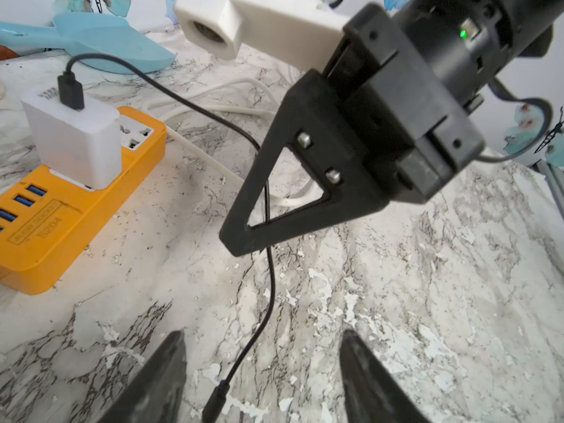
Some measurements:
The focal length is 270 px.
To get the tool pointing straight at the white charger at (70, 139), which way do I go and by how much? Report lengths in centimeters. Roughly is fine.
Approximately 12 centimetres to the left and 4 centimetres up.
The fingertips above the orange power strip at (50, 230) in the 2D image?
Nope.
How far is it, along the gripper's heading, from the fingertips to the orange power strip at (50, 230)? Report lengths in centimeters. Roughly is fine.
Approx. 8 centimetres.
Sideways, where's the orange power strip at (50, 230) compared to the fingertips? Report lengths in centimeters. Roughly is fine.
Looks like 13 centimetres to the left.
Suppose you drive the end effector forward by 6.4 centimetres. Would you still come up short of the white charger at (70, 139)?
Yep
